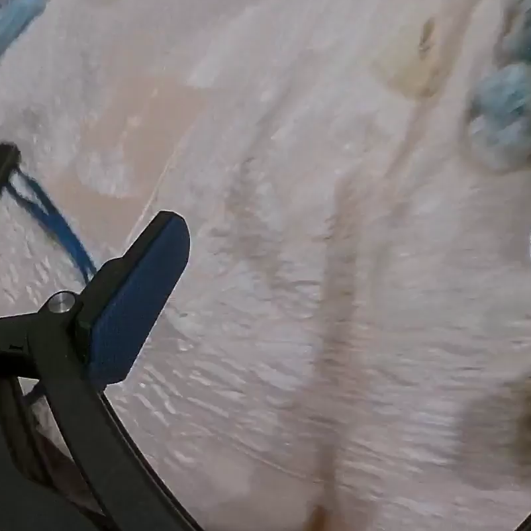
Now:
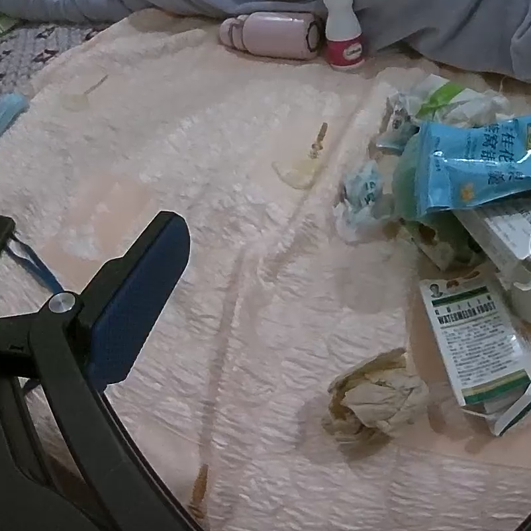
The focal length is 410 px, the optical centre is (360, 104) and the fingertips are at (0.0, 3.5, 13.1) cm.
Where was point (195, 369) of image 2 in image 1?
[292, 366]
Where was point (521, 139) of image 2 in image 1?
out of view
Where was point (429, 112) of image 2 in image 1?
out of view
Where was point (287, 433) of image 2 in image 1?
[441, 453]
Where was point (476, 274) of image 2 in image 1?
out of view
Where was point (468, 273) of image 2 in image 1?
out of view
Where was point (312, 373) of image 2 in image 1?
[470, 363]
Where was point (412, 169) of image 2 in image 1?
out of view
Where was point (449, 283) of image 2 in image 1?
out of view
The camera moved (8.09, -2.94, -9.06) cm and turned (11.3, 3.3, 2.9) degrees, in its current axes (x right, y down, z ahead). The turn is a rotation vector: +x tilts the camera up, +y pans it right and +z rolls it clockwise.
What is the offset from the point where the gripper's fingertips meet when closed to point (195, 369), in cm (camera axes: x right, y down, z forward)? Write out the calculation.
Same point in image 1: (292, 366)
Lens distortion: too large to triangulate
Depth: about 22.1 cm
Right of the camera: about -11.4 cm
Down from the camera: about 18.2 cm
From the fingertips = (right, down, depth) - fingertips = (-11.4, 18.2, 22.1) - (0.0, 3.5, 13.1) = (-11.4, 14.7, 9.0) cm
Is that point where the fingertips would close? no
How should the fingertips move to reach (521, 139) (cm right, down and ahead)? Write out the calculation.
Same point in image 1: out of view, so can't triangulate
Depth: about 29.0 cm
Right of the camera: about 12.1 cm
Down from the camera: about 2.6 cm
From the fingertips = (right, down, depth) - fingertips = (12.1, 2.6, 29.0) - (0.0, 3.5, 13.1) = (12.1, -0.9, 15.9) cm
Is that point where the fingertips would close? no
